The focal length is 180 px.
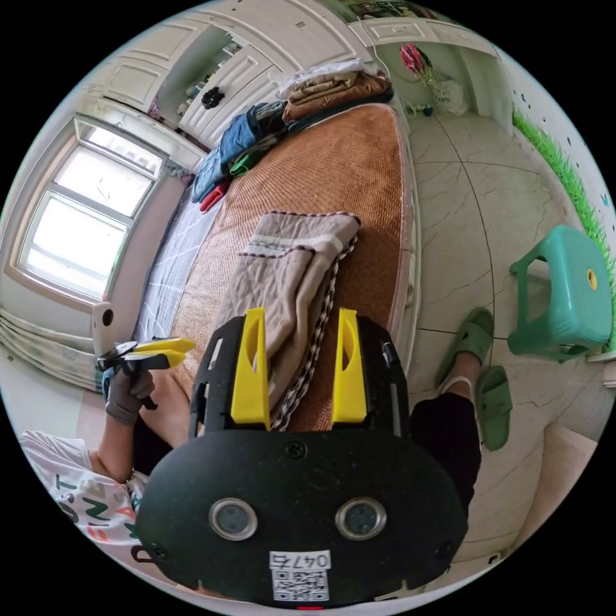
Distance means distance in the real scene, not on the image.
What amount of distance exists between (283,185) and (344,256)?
0.322m

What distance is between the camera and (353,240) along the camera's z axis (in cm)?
21.0

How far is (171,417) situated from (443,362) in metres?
0.814

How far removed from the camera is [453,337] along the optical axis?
51.7cm

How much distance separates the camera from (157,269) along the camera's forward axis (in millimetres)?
1241

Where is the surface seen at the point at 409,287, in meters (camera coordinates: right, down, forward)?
(0.113, -0.029, 0.187)

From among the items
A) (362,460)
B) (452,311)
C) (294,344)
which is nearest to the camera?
(362,460)

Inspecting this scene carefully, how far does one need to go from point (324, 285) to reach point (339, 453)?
171 millimetres

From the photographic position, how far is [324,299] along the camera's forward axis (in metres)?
0.199

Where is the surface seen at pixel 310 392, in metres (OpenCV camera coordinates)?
(0.000, 0.090, 0.193)

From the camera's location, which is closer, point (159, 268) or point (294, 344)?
point (294, 344)

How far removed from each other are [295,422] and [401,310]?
0.173 meters

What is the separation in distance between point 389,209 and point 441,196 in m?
0.788

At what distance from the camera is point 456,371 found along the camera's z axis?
41.4 cm

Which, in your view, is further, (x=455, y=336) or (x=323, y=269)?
(x=455, y=336)

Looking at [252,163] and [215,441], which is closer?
[215,441]

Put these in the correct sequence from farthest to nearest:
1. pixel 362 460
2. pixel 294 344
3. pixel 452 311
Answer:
pixel 452 311 → pixel 294 344 → pixel 362 460

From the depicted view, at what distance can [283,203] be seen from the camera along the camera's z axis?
343mm

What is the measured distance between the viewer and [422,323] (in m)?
0.591

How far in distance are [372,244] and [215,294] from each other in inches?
14.33

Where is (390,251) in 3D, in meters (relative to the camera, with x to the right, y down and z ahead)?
(0.094, -0.072, 0.193)

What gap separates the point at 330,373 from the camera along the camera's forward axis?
0.187m

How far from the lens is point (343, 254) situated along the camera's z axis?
0.202 m
